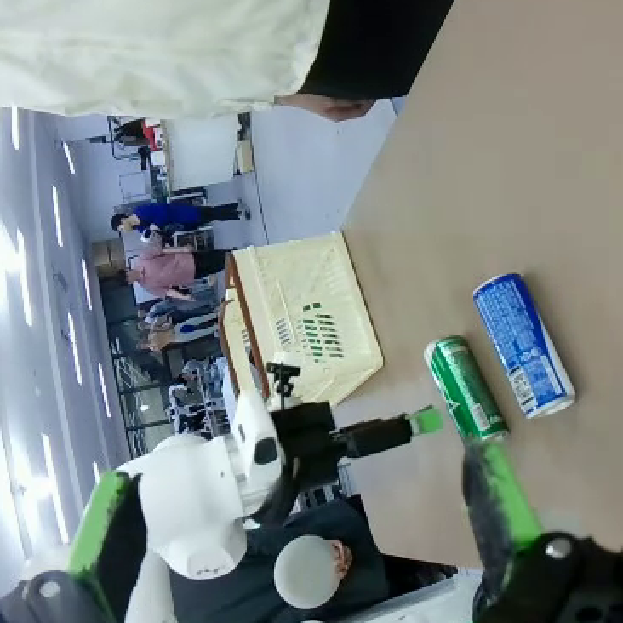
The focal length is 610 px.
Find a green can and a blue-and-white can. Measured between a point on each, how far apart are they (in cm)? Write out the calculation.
Green can: at (467, 387), depth ≈ 68.0 cm
Blue-and-white can: at (525, 342), depth ≈ 53.6 cm
Difference in the image plane ≈ 6.2 cm
Depth difference = 68.0 - 53.6 = 14.4 cm
Total distance = √(difference in the image plane² + depth difference²) = √(6.2² + 14.4²) = 15.7 cm
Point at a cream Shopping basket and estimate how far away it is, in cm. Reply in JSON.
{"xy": [310, 325], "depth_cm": 99.0}
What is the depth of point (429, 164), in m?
0.715
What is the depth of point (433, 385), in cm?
83.3
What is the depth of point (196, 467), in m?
0.583
